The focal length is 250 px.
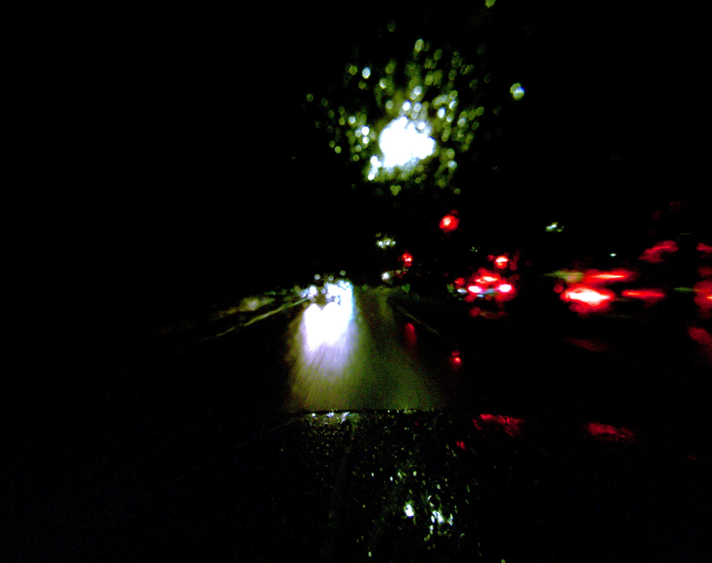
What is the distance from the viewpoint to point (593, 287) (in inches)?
246

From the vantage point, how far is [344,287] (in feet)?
115

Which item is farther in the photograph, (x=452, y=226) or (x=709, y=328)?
(x=452, y=226)

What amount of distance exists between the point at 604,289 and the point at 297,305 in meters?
15.8

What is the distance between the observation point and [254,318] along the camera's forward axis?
11153 millimetres

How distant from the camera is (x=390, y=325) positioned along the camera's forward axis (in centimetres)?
871

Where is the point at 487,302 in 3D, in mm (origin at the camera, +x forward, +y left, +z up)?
(11728, -6100, -863)

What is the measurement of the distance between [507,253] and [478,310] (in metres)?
14.3

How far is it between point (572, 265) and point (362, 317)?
7205 cm

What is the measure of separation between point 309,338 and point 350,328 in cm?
177

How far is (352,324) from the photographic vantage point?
9.26 metres

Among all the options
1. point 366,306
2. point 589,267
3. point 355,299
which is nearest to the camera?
point 366,306

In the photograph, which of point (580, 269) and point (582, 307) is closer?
point (582, 307)

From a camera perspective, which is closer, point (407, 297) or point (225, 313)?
point (225, 313)

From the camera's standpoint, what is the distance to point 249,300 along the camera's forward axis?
42.6 feet

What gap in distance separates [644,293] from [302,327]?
929cm

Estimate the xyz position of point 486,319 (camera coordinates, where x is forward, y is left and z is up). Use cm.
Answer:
(907, -470, -129)

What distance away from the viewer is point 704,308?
20.5ft

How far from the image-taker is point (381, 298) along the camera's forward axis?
2013 cm

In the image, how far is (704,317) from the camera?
629 cm

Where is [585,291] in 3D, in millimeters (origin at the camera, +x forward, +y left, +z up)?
(6288, -5728, -179)

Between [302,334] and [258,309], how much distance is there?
6.67 m

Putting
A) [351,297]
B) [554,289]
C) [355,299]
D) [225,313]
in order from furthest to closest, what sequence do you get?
1. [351,297]
2. [355,299]
3. [225,313]
4. [554,289]
